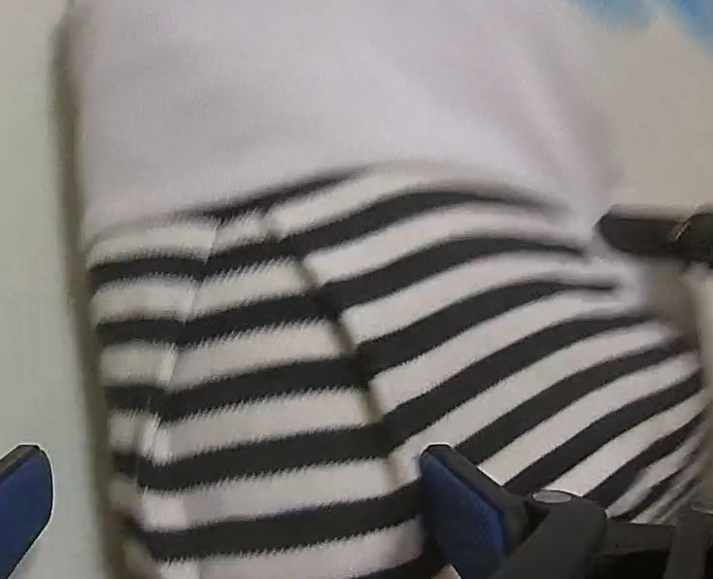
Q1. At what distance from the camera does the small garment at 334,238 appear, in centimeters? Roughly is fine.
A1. 18 cm.

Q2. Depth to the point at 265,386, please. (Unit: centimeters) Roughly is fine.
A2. 16 cm.

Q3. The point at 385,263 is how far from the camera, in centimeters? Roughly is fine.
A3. 18 cm.

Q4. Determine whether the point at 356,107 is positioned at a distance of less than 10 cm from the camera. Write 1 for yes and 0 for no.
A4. 0

